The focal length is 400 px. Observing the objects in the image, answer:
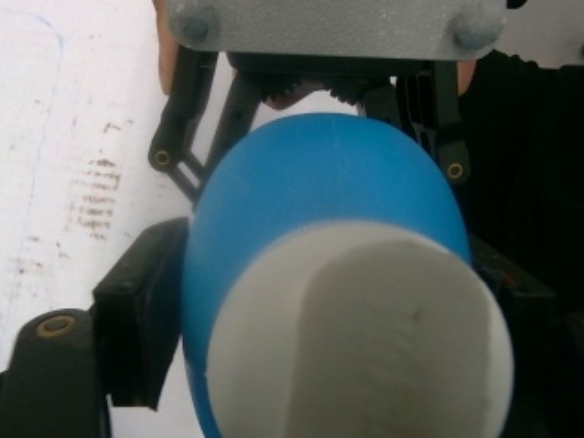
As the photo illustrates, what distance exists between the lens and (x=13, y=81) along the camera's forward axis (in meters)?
0.34

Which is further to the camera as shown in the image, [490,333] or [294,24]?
[294,24]

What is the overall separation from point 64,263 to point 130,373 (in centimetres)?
32.7

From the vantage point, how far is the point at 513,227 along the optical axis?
0.43 meters

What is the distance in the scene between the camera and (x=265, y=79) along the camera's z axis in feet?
0.41

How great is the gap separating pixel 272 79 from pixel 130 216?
0.877 feet

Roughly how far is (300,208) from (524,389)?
0.169 feet

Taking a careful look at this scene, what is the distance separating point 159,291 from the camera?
7.7 centimetres

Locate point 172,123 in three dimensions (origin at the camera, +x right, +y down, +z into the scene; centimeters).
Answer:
(-4.0, -3.2, 12.9)

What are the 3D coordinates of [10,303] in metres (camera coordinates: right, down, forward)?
(-0.259, 0.078, 0.343)

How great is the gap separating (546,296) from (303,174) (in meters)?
0.05

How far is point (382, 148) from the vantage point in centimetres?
7.6

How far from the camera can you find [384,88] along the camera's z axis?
12.8cm

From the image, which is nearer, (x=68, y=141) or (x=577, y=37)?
(x=68, y=141)

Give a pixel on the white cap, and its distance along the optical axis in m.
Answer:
(360, 336), 0.056 m

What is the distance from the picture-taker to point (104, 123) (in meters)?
0.35

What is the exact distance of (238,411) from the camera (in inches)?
2.27

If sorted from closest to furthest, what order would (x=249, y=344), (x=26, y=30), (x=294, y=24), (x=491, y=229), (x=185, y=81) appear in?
(x=249, y=344) < (x=294, y=24) < (x=185, y=81) < (x=26, y=30) < (x=491, y=229)
